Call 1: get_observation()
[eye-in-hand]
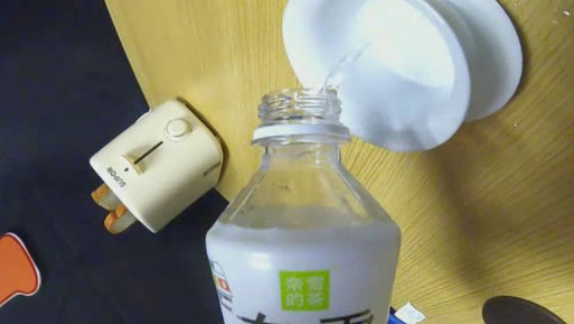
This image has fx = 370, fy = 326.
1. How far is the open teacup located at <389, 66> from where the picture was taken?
164 mm
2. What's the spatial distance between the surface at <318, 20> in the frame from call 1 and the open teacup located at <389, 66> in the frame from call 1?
42 mm
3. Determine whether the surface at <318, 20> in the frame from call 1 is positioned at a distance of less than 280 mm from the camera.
Yes
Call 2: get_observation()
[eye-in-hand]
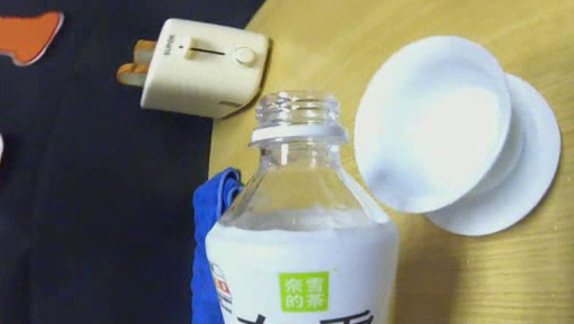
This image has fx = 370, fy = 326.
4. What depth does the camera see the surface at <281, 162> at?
111 mm
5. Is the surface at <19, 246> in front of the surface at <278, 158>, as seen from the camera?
No
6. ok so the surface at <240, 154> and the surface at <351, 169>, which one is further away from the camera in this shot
The surface at <240, 154>
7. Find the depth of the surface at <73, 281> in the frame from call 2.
536 mm
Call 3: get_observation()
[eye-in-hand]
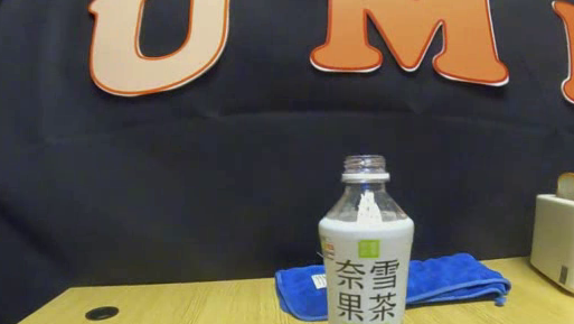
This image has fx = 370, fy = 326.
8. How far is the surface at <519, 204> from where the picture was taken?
673 mm
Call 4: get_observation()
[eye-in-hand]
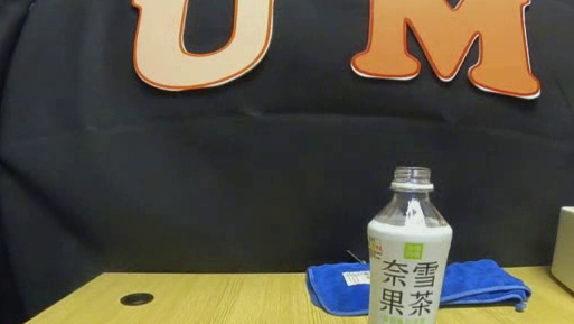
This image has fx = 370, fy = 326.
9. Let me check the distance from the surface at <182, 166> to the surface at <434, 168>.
503 mm
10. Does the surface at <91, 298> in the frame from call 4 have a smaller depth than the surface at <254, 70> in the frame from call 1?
No
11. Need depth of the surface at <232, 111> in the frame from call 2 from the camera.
620 mm
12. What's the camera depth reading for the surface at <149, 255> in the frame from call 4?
714 mm
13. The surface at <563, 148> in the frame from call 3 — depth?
671 mm
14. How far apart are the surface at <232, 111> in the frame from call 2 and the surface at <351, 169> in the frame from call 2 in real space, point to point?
361 mm
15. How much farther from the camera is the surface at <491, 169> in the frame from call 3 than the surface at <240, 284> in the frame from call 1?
584 mm
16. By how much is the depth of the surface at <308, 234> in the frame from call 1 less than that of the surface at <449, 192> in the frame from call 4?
593 mm
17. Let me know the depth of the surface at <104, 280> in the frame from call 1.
625 mm
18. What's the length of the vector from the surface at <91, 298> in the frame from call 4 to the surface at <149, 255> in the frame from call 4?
210 mm
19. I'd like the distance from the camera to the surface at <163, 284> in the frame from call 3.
615 mm
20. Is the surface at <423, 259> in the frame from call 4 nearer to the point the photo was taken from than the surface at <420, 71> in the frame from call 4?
Yes
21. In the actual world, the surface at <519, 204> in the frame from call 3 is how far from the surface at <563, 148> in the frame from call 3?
208 mm
